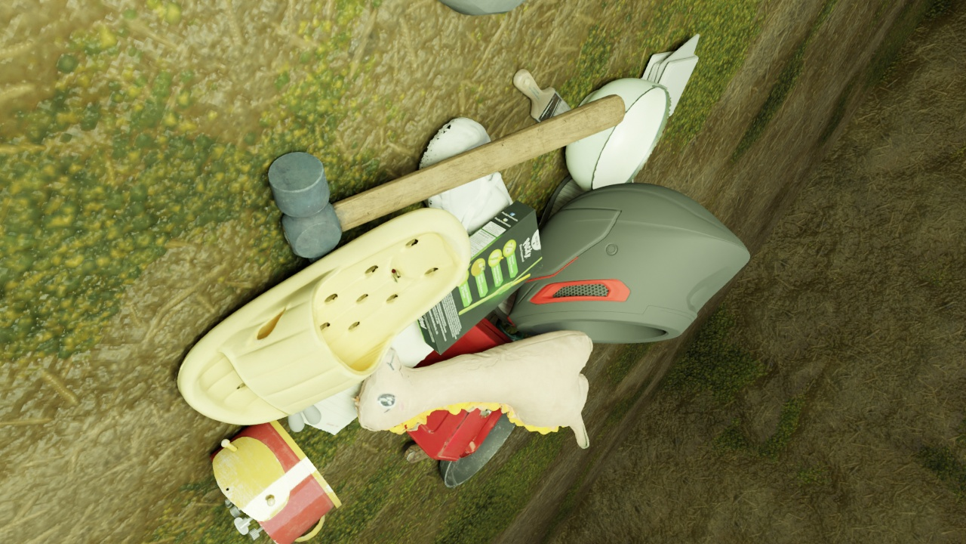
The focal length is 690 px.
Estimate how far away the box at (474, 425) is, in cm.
83.6
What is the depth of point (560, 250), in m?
0.888
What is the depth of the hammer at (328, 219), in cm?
58.8
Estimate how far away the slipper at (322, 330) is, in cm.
55.2
